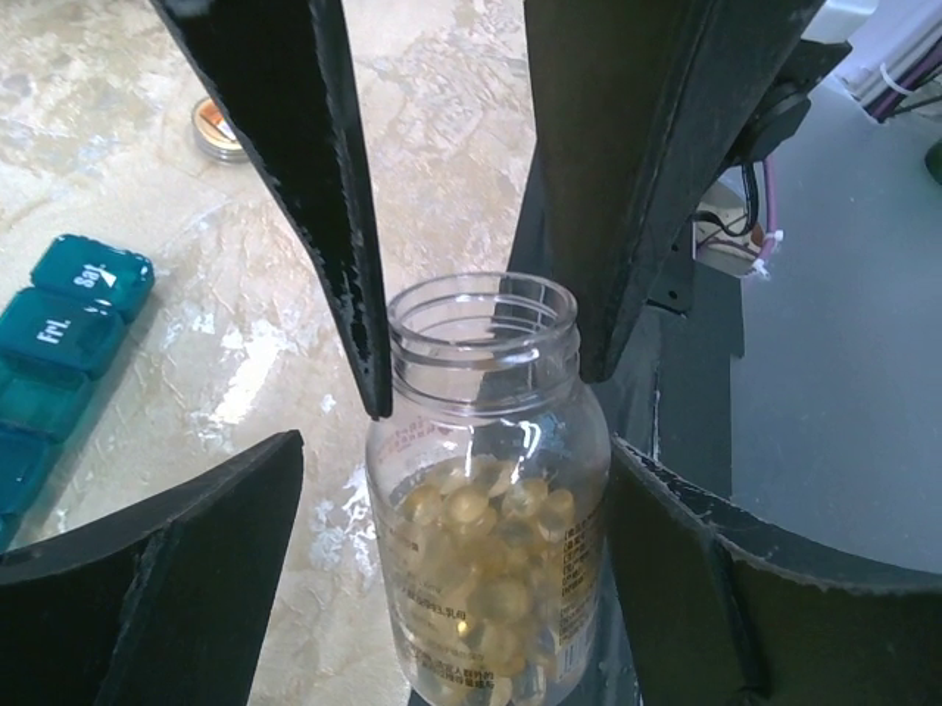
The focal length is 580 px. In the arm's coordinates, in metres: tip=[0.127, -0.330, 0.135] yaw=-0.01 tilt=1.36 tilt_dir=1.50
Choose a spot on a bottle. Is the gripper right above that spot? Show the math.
Bottle: pixel (489, 456)
Spot straight below the gripper: (448, 452)
Gap right in the image ≈ -0.004 m
Gap up in the image ≈ -0.016 m
Image right, in the arm's axes = (cos(yaw), sin(yaw)) = (cos(-0.01), sin(-0.01)) = (1.000, -0.010)
Image up, in the arm's axes = (-sin(yaw), cos(yaw)) = (0.010, 1.000)
Move = gap right × image right + gap up × image up = -0.004 × (1.000, -0.010) + (-0.016) × (0.010, 1.000) = (-0.004, -0.016) m
Goal = tip + move = (0.127, -0.330) + (-0.004, -0.016) = (0.123, -0.346) m
Distance to move = √((-0.004)² + (-0.016)²) = 0.016 m
Lined up (within 0.02 m)? 0.016 < 0.02, so yes
